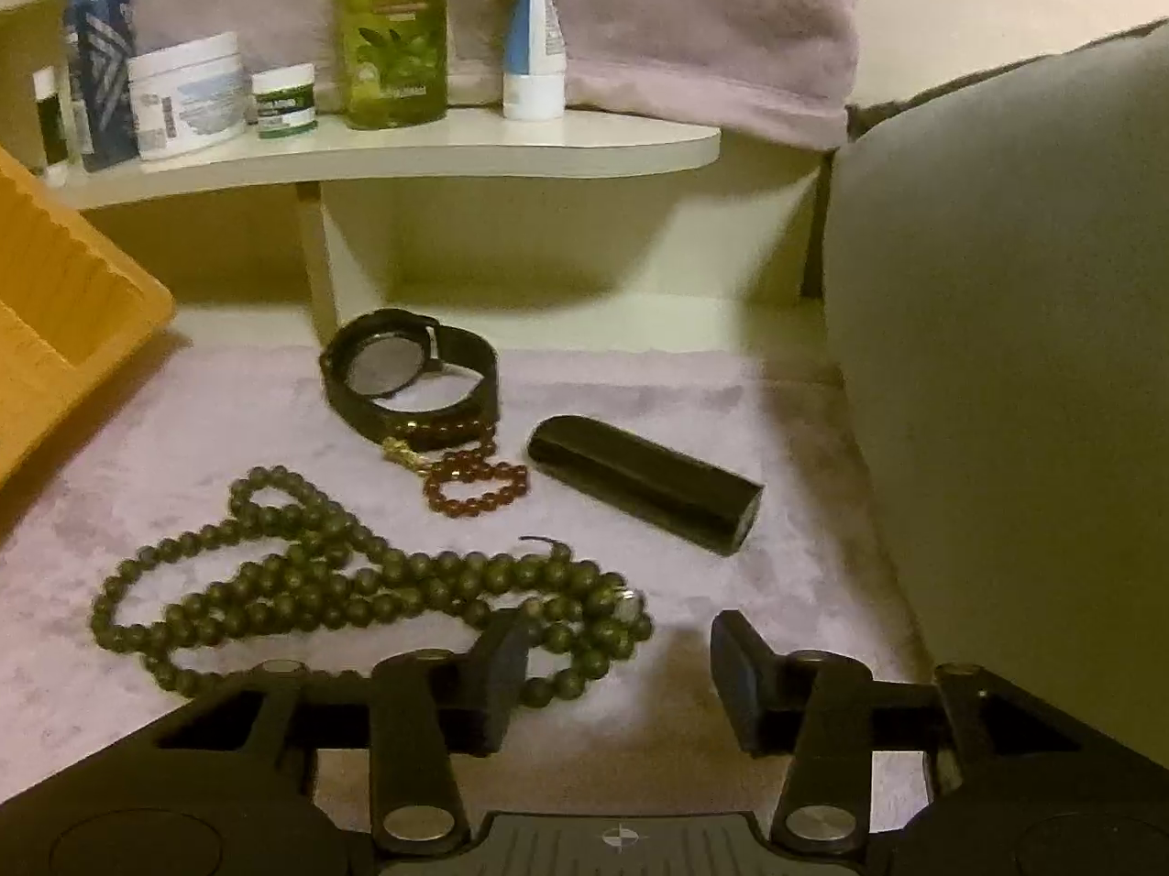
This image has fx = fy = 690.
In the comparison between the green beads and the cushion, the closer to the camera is the cushion.
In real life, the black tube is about 7.9 centimetres long.
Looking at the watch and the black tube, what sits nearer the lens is the black tube.
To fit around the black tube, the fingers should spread 2.5 centimetres.
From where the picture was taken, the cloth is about 23.1 centimetres away.
